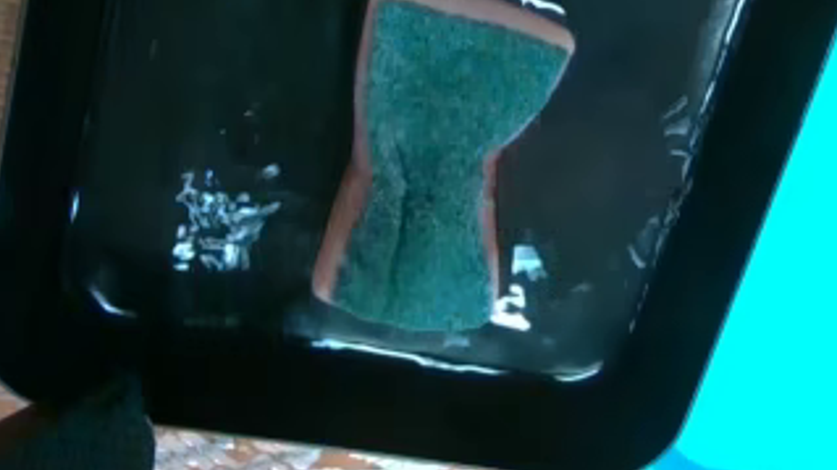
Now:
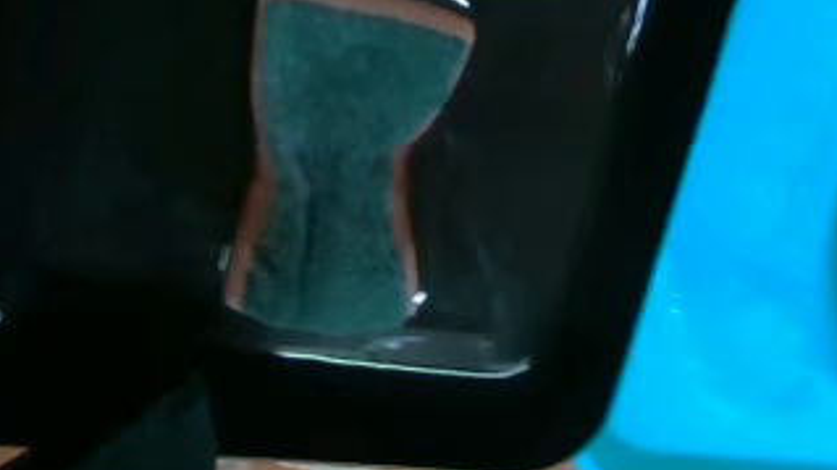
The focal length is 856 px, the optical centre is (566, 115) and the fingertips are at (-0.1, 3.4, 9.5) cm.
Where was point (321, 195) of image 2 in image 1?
[416, 194]
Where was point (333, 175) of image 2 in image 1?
[430, 175]
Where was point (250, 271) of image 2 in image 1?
[341, 265]
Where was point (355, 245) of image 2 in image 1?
[446, 245]
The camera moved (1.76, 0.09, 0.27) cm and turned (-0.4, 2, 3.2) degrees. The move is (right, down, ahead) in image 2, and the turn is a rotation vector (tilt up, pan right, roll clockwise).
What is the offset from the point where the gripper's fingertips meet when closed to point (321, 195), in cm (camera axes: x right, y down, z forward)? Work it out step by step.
Same point in image 1: (416, 194)
Lens distortion: small
Without the rotation = (416, 194) rotated by (0.4, -2, -3.2) degrees = (390, 198)
Disparity in x = 390 - 321 = 69 px
Pixels from centre = 390 - 566 = -176 px
Depth = (focal length · move right - pixels from centre · move ahead) / disparity = (856 · 1.76 - (-176) · 0.27) / 69 = (1506.56 - (-47.52)) / 69 = 1554.08 / 69 = 22.5 cm
Right of the camera = (x - centre x) · depth / focal length = (321 - 566) · 22.5 / 856 = -6.4 cm
Down from the camera = (y - centre y) · depth / focal length = (195 - 115) · 22.5 / 856 = 2.1 cm
Offset = (right, down, depth) - fingertips = (-6.4, 2.1, 22.5) - (-0.1, 3.4, 9.5) = (-6.3, -1.3, 13.0) cm
Would the fingertips close on that exact spot? no
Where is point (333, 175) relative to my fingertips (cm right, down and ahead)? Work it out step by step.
Same point in image 1: (430, 175)
Lens distortion: small
Without the rotation = (430, 175) rotated by (0.4, -2, -3.2) degrees = (403, 178)
Disparity in x = 403 - 333 = 70 px
Pixels from centre = 403 - 566 = -163 px
Depth = (focal length · move right - pixels from centre · move ahead) / disparity = (856 · 1.76 - (-163) · 0.27) / 70 = (1506.56 - (-44.01)) / 70 = 1550.57 / 70 = 22.2 cm
Right of the camera = (x - centre x) · depth / focal length = (333 - 566) · 22.2 / 856 = -6.0 cm
Down from the camera = (y - centre y) · depth / focal length = (175 - 115) · 22.2 / 856 = 1.6 cm
Offset = (right, down, depth) - fingertips = (-6.0, 1.6, 22.2) - (-0.1, 3.4, 9.5) = (-5.9, -1.8, 12.7) cm
Would the fingertips close on that exact spot? no
